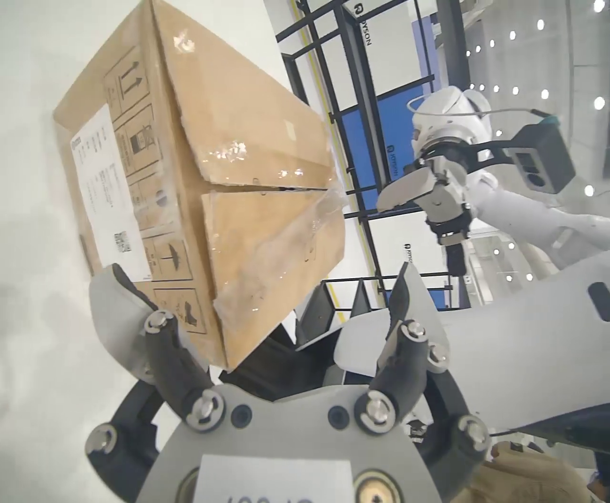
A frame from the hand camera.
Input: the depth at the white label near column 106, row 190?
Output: 17.2 centimeters
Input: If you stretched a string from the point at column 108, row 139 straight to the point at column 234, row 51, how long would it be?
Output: 12.3 centimeters
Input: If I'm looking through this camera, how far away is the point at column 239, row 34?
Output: 45.2 centimeters
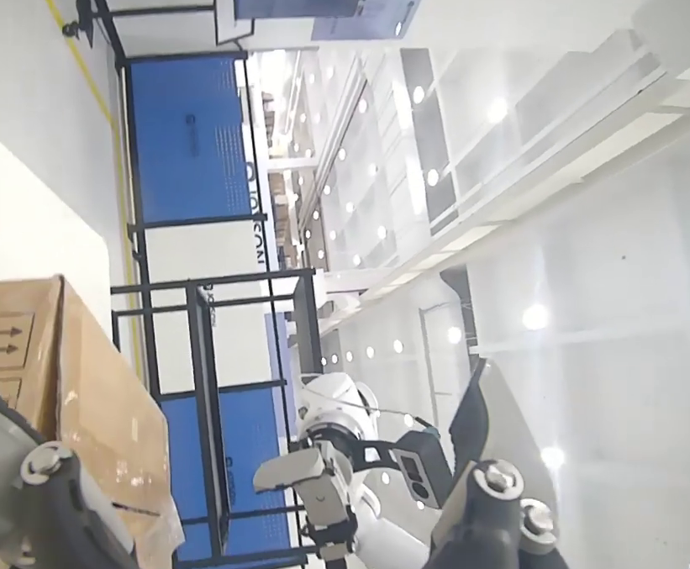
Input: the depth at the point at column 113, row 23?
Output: 297.3 centimeters
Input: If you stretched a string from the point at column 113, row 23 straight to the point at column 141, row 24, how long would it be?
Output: 20.9 centimeters
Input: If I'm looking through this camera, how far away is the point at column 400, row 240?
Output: 564.0 centimeters
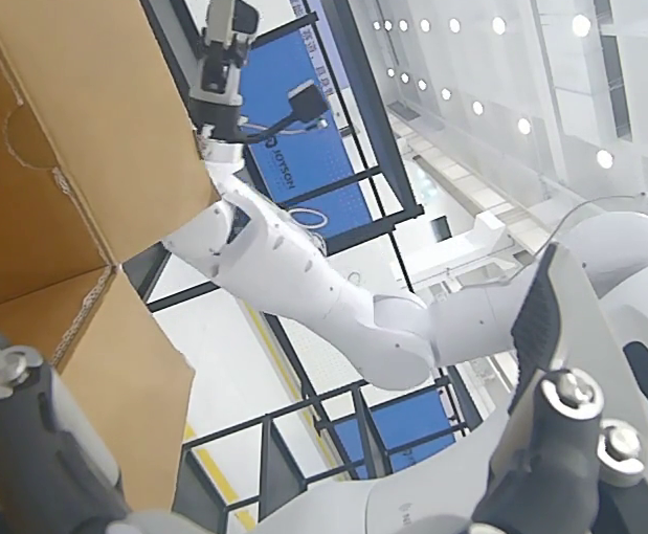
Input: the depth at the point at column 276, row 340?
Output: 364.2 centimeters
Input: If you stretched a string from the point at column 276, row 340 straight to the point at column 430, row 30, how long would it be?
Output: 480.0 centimeters
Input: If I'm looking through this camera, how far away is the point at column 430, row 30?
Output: 632.4 centimeters
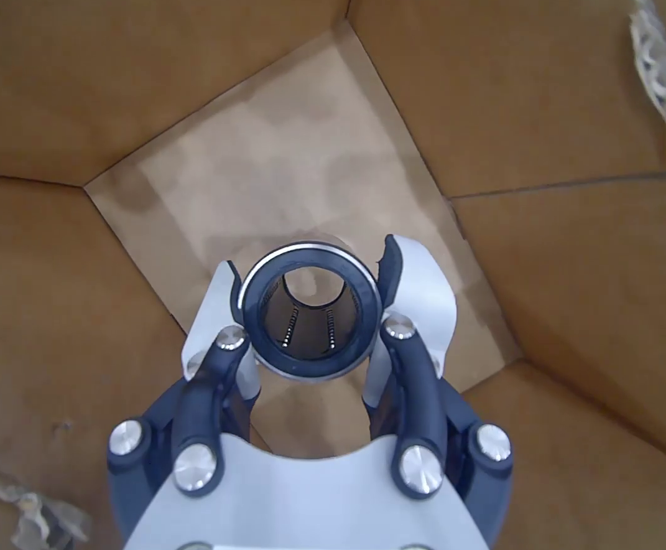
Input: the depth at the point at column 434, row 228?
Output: 21.8 centimeters
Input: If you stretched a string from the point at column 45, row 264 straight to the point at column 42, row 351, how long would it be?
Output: 4.8 centimeters
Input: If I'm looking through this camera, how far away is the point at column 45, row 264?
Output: 13.4 centimeters
